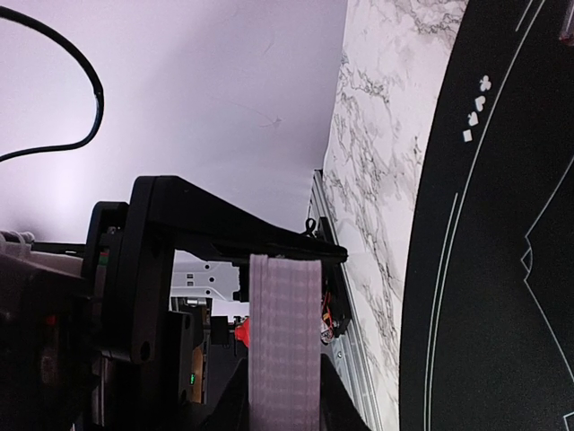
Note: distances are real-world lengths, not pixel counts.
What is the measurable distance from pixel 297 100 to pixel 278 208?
26.4 cm

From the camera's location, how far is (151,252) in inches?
4.23

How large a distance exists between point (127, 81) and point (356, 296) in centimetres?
49.8

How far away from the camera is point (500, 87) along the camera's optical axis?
0.389 feet

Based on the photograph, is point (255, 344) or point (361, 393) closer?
point (255, 344)

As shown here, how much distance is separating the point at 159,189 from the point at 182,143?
49.3cm

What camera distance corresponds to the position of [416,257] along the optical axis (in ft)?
0.700

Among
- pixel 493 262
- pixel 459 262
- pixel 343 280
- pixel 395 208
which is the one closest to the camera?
pixel 493 262

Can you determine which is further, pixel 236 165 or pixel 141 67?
pixel 236 165

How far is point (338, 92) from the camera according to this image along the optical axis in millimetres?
425

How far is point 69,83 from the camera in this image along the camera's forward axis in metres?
0.448

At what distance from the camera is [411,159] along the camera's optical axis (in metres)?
0.226

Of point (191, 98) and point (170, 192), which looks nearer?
point (170, 192)

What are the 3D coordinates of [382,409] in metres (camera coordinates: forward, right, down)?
(0.252, 0.102, 0.193)

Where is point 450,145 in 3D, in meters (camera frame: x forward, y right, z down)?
(0.169, 0.106, -0.042)

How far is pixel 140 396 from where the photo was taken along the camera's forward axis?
0.329 feet

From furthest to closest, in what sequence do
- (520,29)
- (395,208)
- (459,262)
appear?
1. (395,208)
2. (459,262)
3. (520,29)

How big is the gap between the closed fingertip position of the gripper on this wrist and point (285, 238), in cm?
4.8

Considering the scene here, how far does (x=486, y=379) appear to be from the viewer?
0.402 feet

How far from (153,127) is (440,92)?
1.654 feet

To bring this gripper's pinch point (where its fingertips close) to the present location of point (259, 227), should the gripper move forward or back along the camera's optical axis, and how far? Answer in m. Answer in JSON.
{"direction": "forward", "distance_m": 0.022}

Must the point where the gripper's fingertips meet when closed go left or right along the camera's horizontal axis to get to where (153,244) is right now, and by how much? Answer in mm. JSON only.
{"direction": "left", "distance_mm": 49}

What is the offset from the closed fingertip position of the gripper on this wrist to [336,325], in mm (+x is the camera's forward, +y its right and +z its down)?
(308, 77, 102)

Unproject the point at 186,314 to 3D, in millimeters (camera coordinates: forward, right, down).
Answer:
(140, -45, 49)

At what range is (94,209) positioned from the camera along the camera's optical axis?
0.360 feet

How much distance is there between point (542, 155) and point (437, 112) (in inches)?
3.69

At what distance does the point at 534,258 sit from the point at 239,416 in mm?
131
